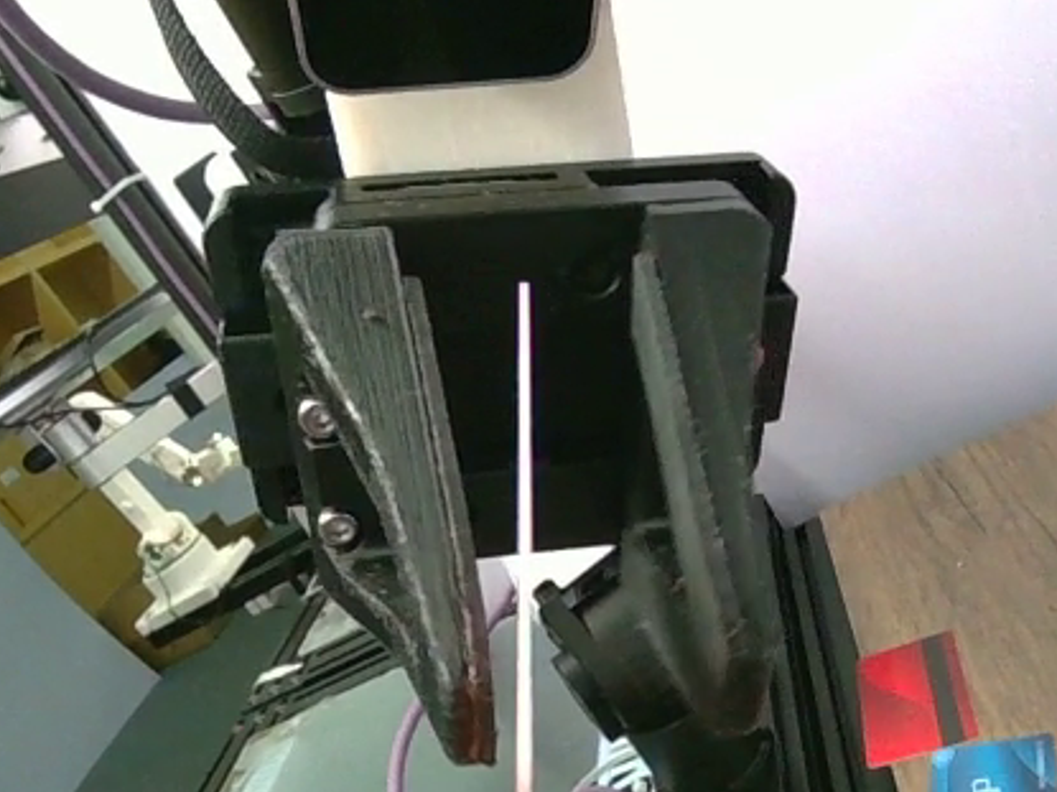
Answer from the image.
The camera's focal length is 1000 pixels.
Which direction must the red credit card at x=913, y=691 be moved, horizontally, to be centred in the photograph? Answer: Left
Is the red credit card at x=913, y=691 wider than a width of 0.11m? Answer: No
